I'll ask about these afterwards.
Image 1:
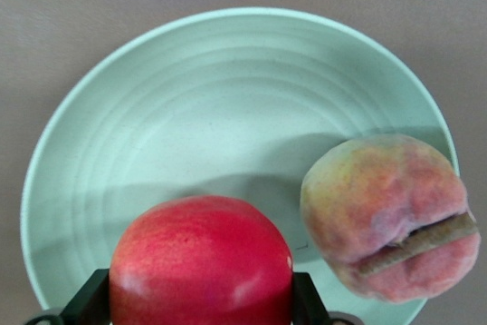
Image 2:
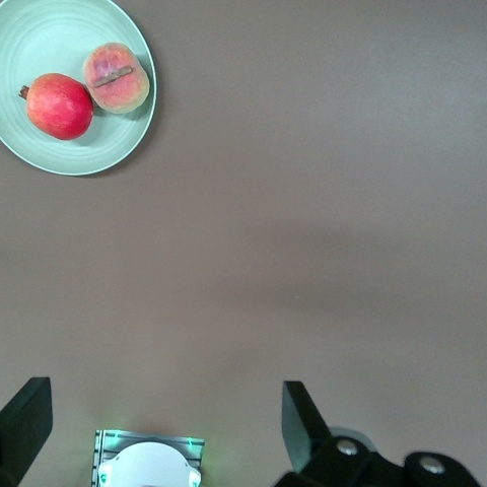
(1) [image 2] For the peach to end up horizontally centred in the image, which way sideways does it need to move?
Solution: right
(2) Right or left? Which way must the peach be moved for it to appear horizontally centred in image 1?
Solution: left
